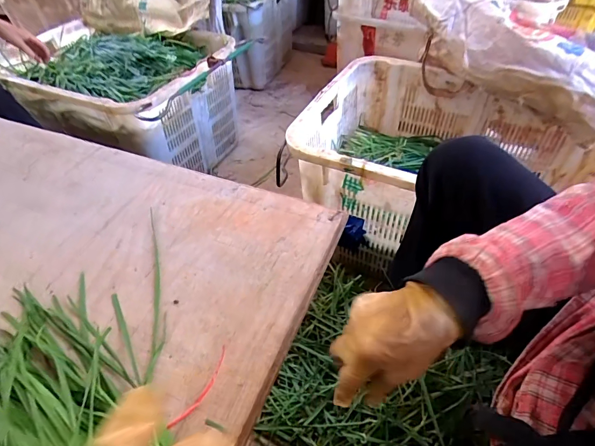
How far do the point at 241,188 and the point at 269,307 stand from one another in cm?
22.0

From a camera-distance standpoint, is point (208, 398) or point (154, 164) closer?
point (208, 398)

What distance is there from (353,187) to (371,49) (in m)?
0.76

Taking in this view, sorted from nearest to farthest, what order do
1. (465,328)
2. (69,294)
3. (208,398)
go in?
(465,328), (208,398), (69,294)

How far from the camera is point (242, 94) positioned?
5.077 ft

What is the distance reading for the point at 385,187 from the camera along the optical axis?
0.69 meters

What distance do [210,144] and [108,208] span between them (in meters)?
0.64

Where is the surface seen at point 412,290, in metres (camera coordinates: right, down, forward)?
(0.098, 0.058, 0.310)

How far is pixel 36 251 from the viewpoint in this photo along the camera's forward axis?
19.88 inches

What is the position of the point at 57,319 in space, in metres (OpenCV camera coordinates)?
(-0.287, 0.116, 0.431)

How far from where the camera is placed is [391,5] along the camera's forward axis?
1104 mm

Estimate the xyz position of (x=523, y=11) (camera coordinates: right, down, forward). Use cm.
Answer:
(57.3, -53.8, 95.1)

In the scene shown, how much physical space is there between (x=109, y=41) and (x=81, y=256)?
88.2 cm

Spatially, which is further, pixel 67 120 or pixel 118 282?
pixel 67 120

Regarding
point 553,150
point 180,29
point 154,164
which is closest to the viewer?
point 154,164

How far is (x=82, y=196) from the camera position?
0.57 m

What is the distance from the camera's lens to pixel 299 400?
69.2 cm

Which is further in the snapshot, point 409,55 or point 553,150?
point 409,55

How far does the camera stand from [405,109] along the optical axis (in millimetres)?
985

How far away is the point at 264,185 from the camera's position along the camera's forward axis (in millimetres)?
1175

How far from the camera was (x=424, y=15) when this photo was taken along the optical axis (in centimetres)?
81.1

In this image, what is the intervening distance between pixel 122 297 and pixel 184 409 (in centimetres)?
16.5

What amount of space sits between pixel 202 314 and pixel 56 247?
24.7 centimetres
